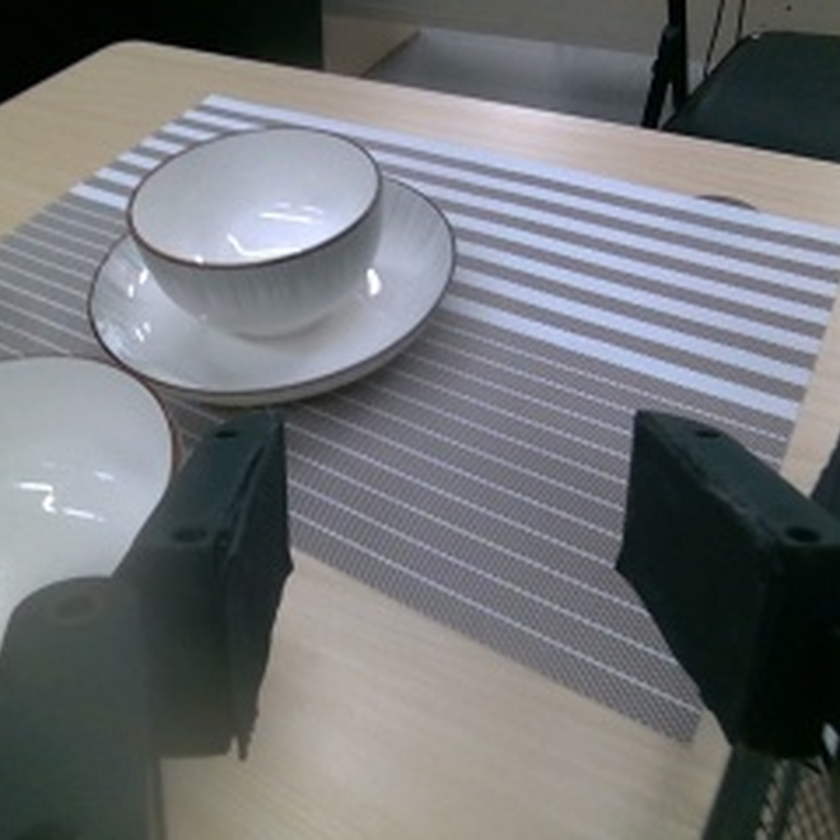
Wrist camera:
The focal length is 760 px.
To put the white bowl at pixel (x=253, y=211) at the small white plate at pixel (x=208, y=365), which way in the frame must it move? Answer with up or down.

down

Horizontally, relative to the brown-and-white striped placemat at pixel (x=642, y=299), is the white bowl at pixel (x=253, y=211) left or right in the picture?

left

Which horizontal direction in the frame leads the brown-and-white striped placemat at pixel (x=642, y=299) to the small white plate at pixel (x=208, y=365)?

left

